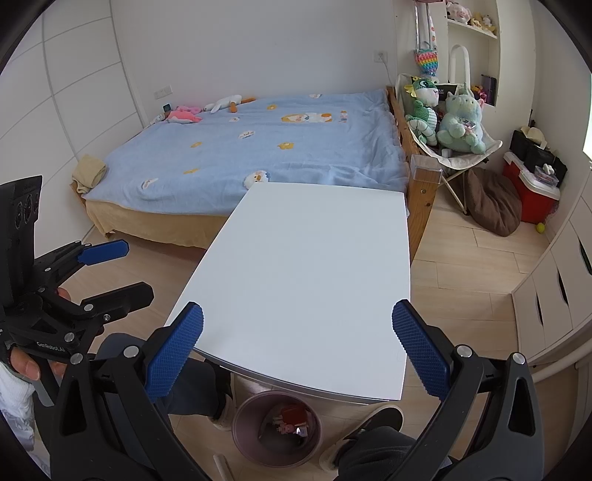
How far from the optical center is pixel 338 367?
0.23 meters

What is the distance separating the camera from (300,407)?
53.0 cm

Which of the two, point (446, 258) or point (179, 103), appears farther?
point (179, 103)

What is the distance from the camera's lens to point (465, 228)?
948 mm

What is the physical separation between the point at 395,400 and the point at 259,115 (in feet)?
4.71

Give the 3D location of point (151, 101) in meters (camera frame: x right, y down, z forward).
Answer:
(-1.438, -1.375, 1.610)

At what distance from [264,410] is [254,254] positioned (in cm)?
48.0

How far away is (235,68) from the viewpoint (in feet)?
4.22

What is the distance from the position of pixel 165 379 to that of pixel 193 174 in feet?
2.61

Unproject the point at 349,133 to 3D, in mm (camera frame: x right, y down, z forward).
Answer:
(225, -443, 861)

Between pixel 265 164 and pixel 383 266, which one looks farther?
pixel 265 164

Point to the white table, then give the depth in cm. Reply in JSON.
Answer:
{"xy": [310, 281], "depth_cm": 32.6}

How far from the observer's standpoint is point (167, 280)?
0.98 m

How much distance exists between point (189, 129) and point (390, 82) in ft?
4.45

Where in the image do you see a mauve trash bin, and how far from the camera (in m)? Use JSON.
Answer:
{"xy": [276, 429], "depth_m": 0.481}

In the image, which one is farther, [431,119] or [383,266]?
[431,119]

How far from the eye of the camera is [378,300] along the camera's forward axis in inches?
11.32

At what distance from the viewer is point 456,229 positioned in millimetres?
953

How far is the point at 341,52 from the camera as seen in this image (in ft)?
3.43
